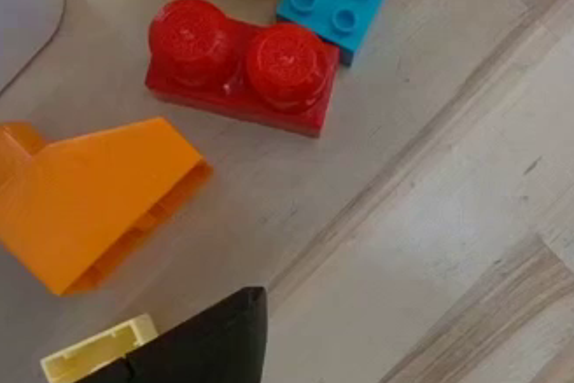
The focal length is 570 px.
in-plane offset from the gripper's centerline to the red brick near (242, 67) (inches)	2.1 left, 1.4 up
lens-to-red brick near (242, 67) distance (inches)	7.4
